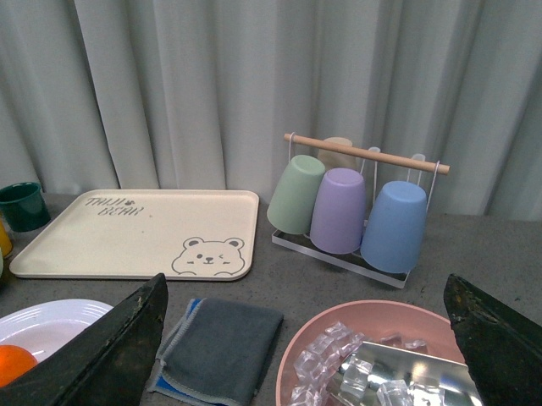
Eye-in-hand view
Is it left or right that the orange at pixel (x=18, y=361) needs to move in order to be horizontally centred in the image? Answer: right
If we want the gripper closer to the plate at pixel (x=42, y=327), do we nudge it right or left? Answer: left
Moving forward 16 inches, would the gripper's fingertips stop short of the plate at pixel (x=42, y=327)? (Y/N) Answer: N
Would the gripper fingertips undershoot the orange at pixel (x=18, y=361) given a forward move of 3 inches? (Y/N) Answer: Y
